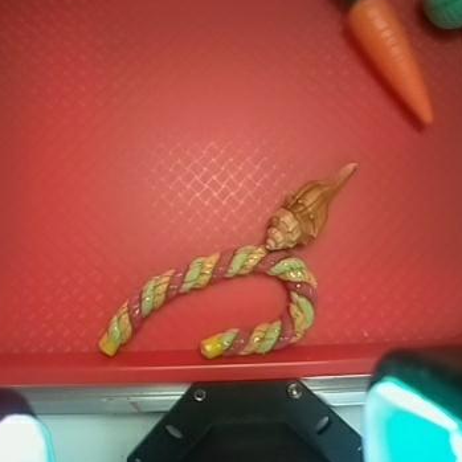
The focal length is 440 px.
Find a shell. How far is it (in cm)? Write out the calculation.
Pixel: (295, 224)
Endpoints: (274, 249), (344, 166)
Size in the image = √((344 − 274)² + (249 − 166)²) = 109 px
True size ≈ 7.4 cm
Depth = focal length × true size ÷ size in the image = 440 × 7.4 ÷ 109 = 29.9 cm
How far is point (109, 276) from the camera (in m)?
0.290
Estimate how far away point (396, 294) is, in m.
0.291
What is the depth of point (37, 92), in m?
0.300
